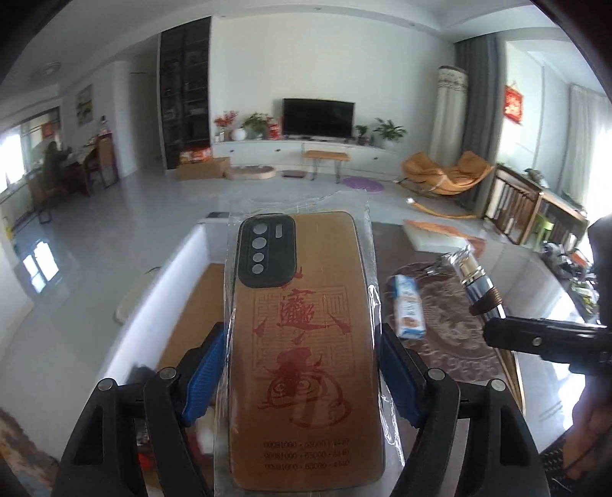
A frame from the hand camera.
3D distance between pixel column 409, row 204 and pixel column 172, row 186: 2.88 m
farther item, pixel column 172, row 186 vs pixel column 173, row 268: pixel column 172, row 186
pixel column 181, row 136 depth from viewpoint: 2.75 m
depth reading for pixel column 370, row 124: 2.56 m
